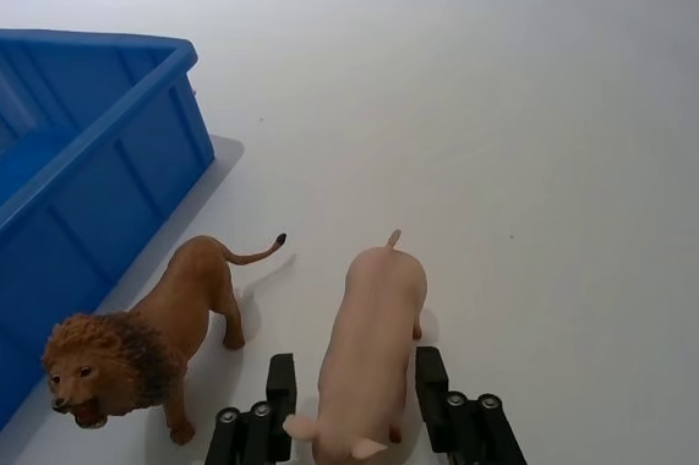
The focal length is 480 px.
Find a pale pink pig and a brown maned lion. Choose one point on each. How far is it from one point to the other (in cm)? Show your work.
Pale pink pig: at (369, 342), depth ≈ 16.1 cm
Brown maned lion: at (148, 342), depth ≈ 15.0 cm
Offset in the image plane ≈ 6.9 cm
Depth offset = 16.1 - 15.0 = 1.1 cm
Total distance = √(offset in the image plane² + depth offset²) = √(6.9² + 1.1²) = 7.0 cm
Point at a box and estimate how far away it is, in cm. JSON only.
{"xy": [76, 197], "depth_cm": 20.8}
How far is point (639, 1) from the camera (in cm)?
36.9
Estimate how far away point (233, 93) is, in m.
0.357
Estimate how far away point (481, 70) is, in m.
0.336
